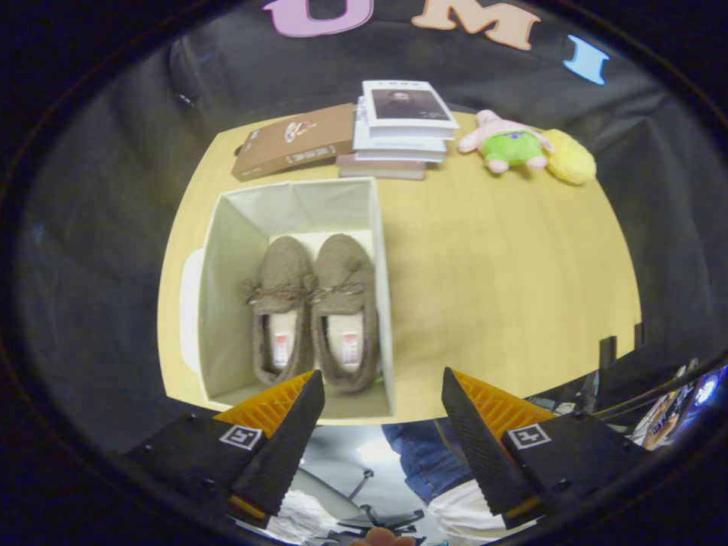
1. What's the z-distance of the brown flat carton @ (294, 141) from the camera? In inches, please. Say it as you would aloud.
seventeen inches
2. Which is nearer to the camera, would you say: the yellow plush @ (571, 157) or the open white fabric storage box @ (227, 304)?
the open white fabric storage box
3. How far does the camera sit from the surface at (252, 331)? In inches, please. Say it as you would aloud.
thirteen inches
4. Depth to the surface at (262, 371), please. In inches, please. Say it as you would aloud.
eleven inches
5. Depth comparison between the surface at (277, 359) and the surface at (424, 148): which is farther?
the surface at (424, 148)
6. Tell me if the surface at (382, 132) is nearer to the camera than 30 inches.
yep
